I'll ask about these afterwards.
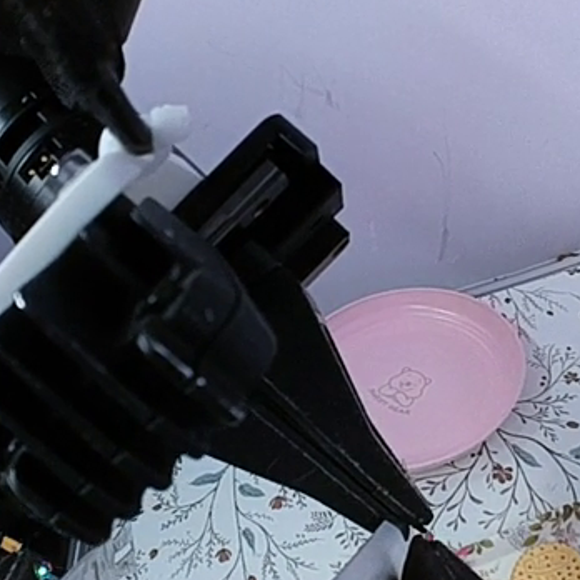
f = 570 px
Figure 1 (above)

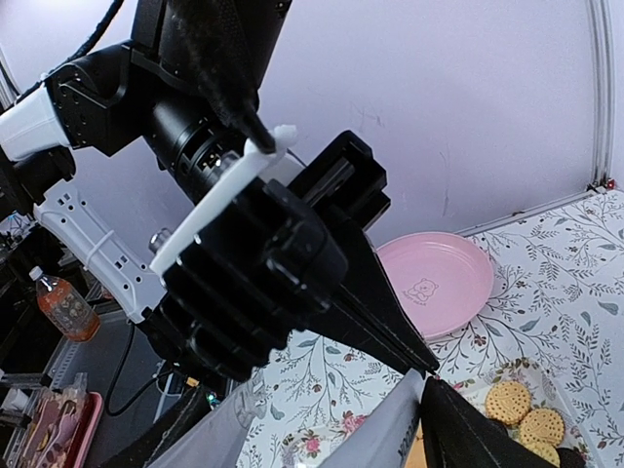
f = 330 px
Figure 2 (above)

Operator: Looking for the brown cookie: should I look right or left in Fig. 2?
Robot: Right
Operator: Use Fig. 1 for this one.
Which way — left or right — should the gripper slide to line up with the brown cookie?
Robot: Right
